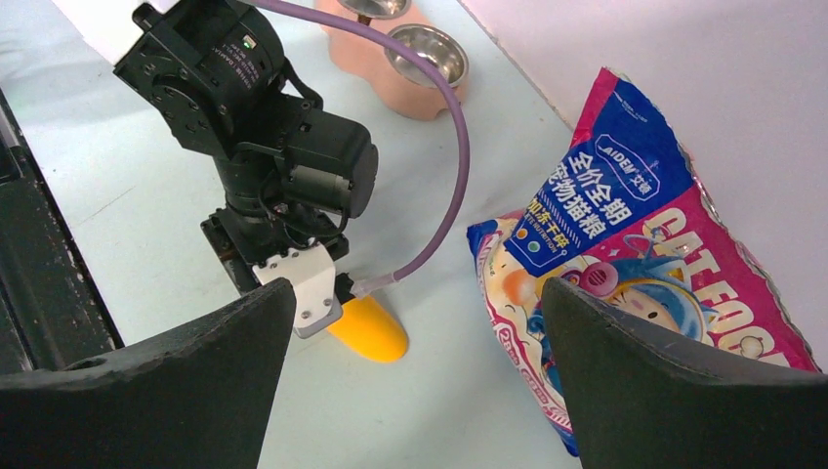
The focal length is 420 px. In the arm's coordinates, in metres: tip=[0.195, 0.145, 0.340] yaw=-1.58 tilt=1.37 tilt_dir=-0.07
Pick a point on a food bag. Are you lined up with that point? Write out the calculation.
Food bag: at (619, 230)
Where the gripper would land, going straight down: (332, 394)
Error right in the picture ≈ 0.216 m
Error up in the picture ≈ 0.117 m
Picture right, in the arm's axes = (cos(yaw), sin(yaw)) = (cos(-1.58), sin(-1.58)) = (-0.009, -1.000)
Picture up, in the arm's axes = (-sin(yaw), cos(yaw)) = (1.000, -0.009)
Move = error right × picture right + error up × picture up = 0.216 × (-0.009, -1.000) + 0.117 × (1.000, -0.009) = (0.115, -0.217) m
Target = tip + move = (0.195, 0.145) + (0.115, -0.217) = (0.310, -0.072) m
Distance to move = √(0.115² + (-0.217)²) = 0.246 m
Lined up (within 0.02 m)? 0.246 ≥ 0.02, so no
